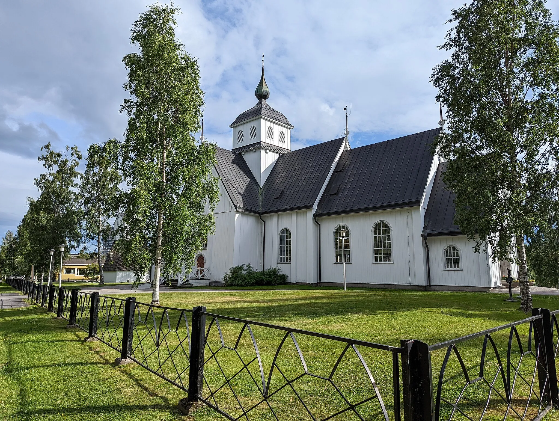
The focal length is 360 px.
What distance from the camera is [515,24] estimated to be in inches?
422

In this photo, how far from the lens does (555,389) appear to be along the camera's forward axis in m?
3.84

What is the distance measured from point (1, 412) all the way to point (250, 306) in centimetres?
752

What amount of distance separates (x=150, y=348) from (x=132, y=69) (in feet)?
37.6

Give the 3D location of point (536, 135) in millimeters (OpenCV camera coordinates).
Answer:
(7155, -2081, 10031)

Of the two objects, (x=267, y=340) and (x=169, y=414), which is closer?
(x=169, y=414)

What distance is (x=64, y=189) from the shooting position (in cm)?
2800

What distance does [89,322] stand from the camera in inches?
324

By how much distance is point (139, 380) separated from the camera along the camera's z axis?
496 centimetres

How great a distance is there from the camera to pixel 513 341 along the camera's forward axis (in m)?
6.50

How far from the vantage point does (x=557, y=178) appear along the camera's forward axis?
32.9ft

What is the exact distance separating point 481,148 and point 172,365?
34.6 feet

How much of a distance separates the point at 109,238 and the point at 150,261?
22.6 meters

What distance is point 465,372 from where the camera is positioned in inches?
106

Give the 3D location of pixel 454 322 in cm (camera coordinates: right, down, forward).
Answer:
(399, 255, 823)

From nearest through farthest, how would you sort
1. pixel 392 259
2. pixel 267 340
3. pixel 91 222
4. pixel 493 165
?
pixel 267 340
pixel 493 165
pixel 392 259
pixel 91 222

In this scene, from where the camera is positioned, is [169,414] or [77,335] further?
[77,335]

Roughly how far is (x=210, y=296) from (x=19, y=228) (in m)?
38.7

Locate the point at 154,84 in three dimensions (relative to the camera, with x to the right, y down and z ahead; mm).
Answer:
(-4790, -4832, 13805)

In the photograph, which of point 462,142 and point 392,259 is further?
point 392,259

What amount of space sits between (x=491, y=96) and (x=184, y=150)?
414 inches

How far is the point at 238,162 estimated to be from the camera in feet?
89.7

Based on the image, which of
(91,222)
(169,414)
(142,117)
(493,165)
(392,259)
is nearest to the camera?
(169,414)
